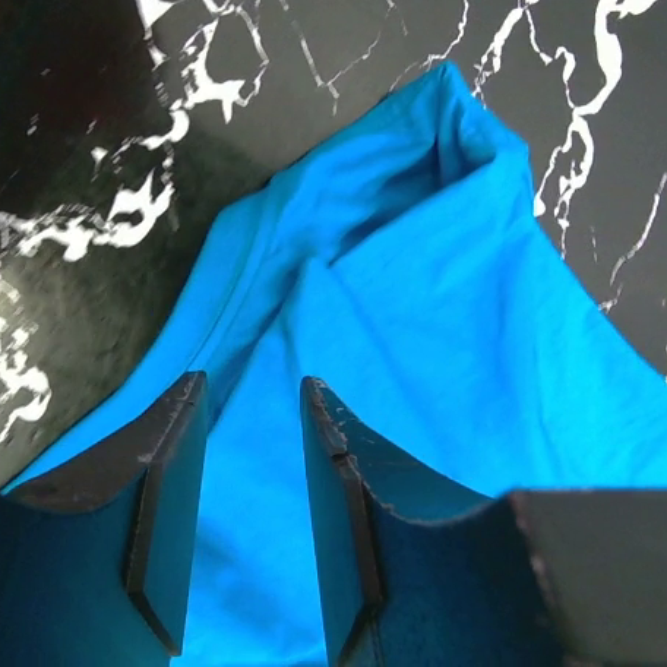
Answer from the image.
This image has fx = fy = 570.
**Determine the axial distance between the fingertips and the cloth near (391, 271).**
Approx. 2.6in

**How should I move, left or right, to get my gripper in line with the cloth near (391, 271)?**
Right

